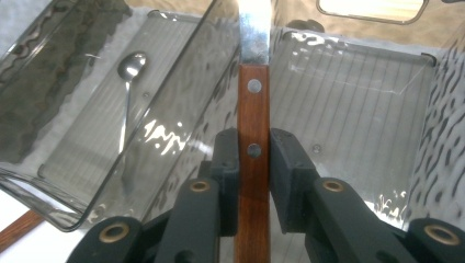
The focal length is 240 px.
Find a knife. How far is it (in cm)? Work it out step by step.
Pixel: (252, 237)
Edges: (239, 131), (269, 131)
Size in the image = 269 - 239 = 30 px
True size ≈ 1.1 cm
Distance = focal length × true size / size in the image = 240 × 1.1 / 30 = 8.8 cm
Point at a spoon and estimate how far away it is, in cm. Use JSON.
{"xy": [133, 63], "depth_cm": 30.0}
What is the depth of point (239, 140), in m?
0.089
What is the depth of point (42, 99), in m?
0.243
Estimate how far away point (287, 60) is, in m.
0.256
